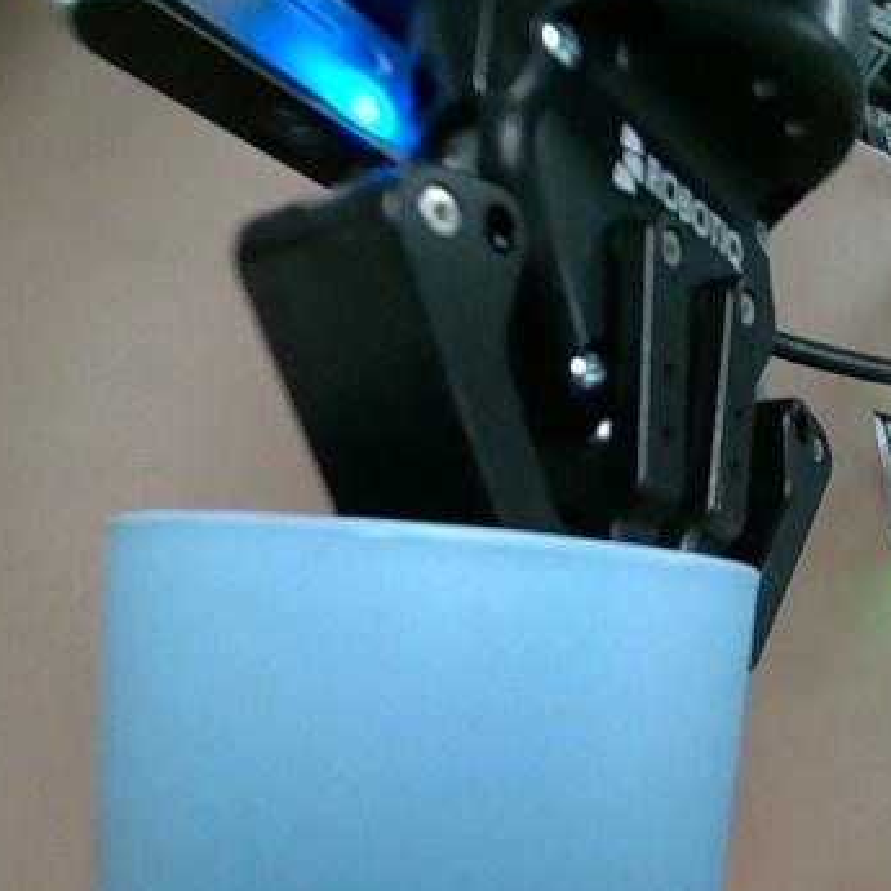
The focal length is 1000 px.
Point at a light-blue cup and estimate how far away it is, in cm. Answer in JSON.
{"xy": [414, 781], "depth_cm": 9.5}
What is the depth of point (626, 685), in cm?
10.3
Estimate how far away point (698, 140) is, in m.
0.168
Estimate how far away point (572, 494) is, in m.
0.150
